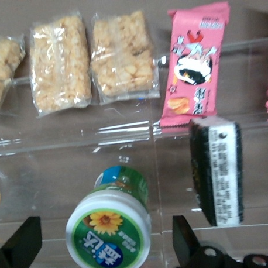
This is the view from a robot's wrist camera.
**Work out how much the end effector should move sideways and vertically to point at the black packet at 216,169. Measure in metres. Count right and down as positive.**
(+0.074, -0.033)

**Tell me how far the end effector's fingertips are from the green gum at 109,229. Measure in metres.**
0.017

